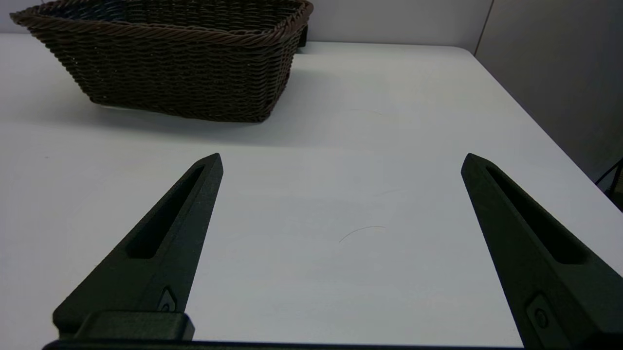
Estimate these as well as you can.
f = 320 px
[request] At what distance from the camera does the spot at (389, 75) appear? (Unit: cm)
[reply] 56.2 centimetres
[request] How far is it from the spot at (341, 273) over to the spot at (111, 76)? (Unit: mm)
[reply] 360 millimetres
